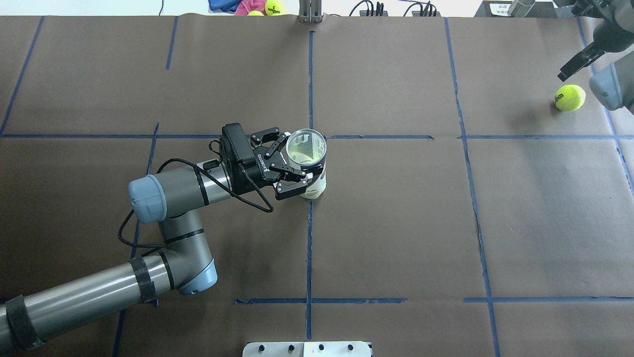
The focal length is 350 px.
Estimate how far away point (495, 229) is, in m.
0.82
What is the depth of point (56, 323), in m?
0.52
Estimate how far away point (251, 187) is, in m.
0.62
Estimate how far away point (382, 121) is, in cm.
91.7
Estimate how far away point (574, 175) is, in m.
0.86
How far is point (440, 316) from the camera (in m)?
0.75
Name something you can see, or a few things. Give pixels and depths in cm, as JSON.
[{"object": "white tennis ball can", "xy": [307, 148], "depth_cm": 74.0}, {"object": "small metal cup", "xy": [517, 8], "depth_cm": 107.5}, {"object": "pink cloth", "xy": [245, 7], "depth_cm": 116.0}, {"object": "blue cloth", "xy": [229, 6], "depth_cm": 117.2}, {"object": "spare tennis ball on desk", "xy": [273, 7], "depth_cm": 112.1}, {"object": "aluminium frame post", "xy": [310, 11], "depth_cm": 99.0}]
